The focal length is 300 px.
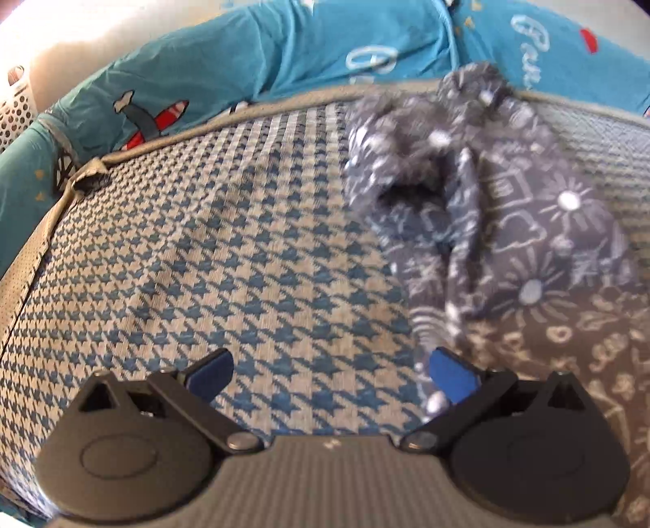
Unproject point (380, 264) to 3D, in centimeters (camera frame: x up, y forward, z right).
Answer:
(1.2, 21.9, 3.6)

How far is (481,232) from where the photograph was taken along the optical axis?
0.175 m

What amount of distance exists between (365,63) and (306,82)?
0.091 m

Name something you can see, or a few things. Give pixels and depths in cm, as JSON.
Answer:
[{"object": "cloth", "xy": [508, 227], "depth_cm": 17.5}]

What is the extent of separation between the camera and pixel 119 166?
1.254 feet

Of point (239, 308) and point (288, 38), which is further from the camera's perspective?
point (288, 38)

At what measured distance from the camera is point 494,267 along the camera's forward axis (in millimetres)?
165

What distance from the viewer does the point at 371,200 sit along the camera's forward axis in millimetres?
186

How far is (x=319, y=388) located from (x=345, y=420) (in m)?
0.025

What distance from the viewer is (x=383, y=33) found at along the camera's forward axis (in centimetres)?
32.9

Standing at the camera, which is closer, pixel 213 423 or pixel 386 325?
pixel 213 423

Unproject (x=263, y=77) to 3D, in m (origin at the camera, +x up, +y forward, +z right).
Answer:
(0.302, 0.369, -0.101)

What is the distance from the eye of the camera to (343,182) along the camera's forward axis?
27.3 centimetres

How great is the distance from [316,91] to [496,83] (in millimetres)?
244

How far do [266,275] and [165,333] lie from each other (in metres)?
0.091

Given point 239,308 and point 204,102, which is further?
point 204,102

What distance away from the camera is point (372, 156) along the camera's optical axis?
19.0 centimetres

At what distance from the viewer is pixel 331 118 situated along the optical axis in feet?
1.129
